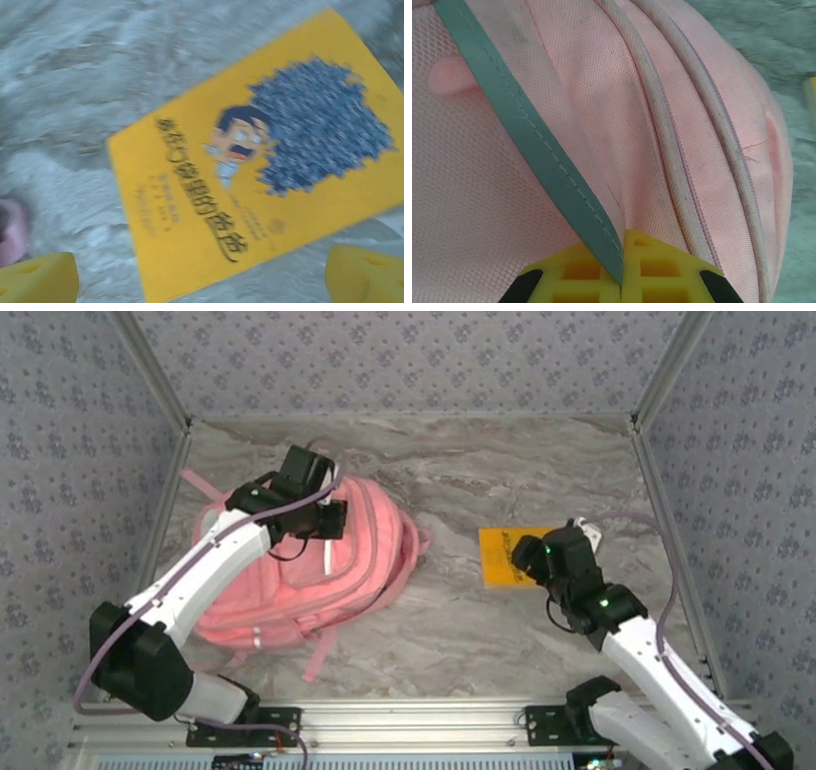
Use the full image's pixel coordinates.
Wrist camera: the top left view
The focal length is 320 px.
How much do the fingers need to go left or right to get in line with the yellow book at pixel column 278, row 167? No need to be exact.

Right 5 cm.

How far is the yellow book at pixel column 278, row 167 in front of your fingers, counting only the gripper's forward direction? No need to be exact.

12 cm.

